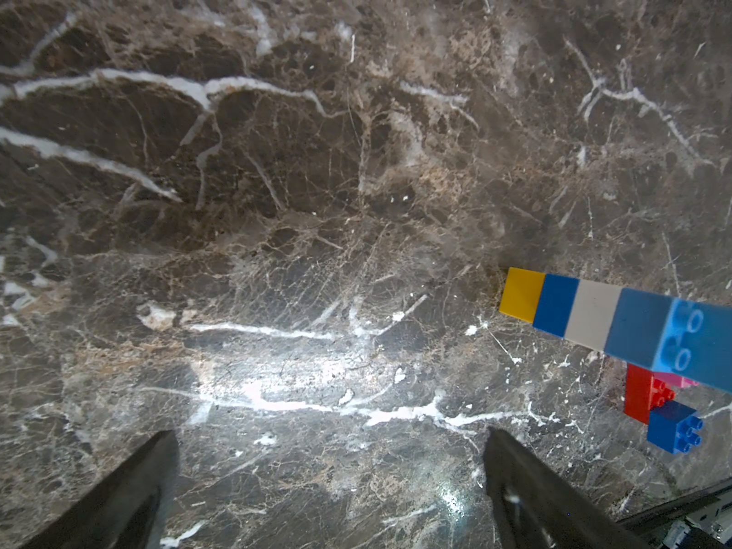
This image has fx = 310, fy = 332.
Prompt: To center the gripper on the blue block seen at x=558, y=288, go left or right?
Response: right

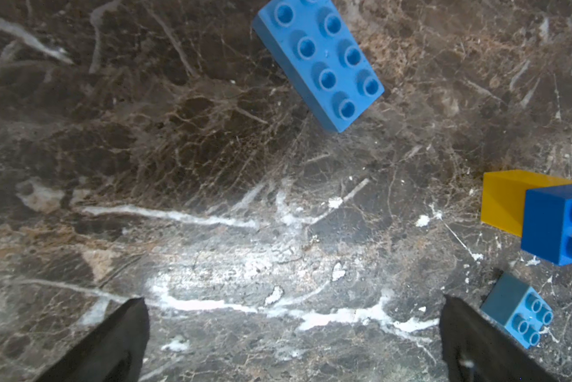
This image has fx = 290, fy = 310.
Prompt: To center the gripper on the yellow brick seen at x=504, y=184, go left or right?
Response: right

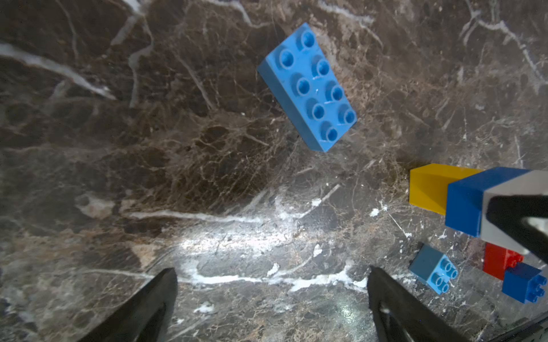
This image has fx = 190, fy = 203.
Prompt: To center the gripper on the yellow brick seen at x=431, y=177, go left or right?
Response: right

